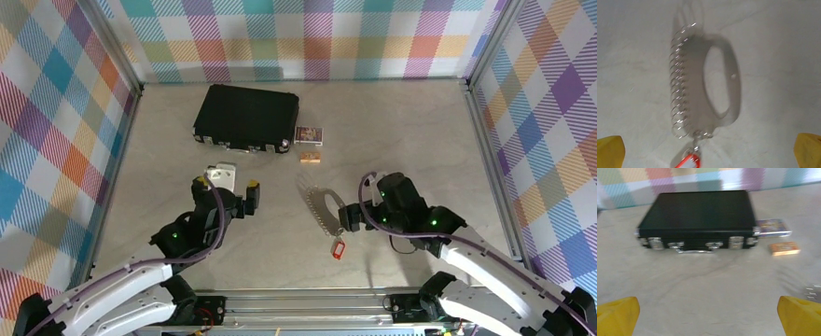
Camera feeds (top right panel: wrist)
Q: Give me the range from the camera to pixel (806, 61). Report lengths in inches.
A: Pixel (806, 61) sits about 8 in away.
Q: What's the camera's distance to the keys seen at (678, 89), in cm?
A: I'd estimate 25 cm.
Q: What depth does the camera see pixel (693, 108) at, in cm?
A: That's 24 cm.
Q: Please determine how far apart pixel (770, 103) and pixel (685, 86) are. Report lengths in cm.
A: My estimate is 12 cm.
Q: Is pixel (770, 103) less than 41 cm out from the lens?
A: Yep.
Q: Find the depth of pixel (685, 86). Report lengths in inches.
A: 10 in, roughly.
